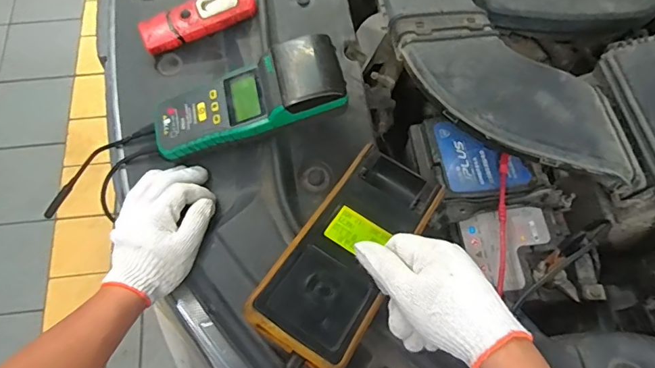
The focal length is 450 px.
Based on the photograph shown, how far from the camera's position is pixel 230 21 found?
0.62 m

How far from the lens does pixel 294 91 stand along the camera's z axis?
49.9cm

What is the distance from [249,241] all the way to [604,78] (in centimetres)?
52.5

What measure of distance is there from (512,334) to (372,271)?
0.12 metres

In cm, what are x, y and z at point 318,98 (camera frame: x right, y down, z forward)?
(-1.1, -9.5, 50.1)

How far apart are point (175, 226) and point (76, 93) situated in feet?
5.16

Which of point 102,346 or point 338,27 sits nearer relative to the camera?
point 102,346

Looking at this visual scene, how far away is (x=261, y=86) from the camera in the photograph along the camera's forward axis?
52.8 cm

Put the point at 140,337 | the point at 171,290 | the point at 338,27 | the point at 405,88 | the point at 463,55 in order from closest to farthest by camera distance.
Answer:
the point at 171,290 < the point at 463,55 < the point at 338,27 < the point at 405,88 < the point at 140,337

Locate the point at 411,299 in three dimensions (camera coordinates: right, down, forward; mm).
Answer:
(67, 92, 365)

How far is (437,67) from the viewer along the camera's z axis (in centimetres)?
57.5

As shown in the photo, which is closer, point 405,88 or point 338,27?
point 338,27

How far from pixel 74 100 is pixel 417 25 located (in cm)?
161.6

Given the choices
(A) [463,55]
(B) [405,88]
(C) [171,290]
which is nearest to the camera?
(C) [171,290]

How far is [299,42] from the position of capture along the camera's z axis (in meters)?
0.52

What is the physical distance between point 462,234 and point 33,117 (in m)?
1.78

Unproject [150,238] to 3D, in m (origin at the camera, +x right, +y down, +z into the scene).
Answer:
(-0.186, 0.057, 0.467)

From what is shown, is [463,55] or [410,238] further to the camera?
[463,55]

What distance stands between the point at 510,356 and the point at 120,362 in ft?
4.49

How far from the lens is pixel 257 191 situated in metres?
0.53

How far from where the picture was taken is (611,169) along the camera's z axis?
0.53 m

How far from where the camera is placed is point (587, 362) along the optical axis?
0.41m

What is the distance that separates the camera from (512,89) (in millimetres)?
561
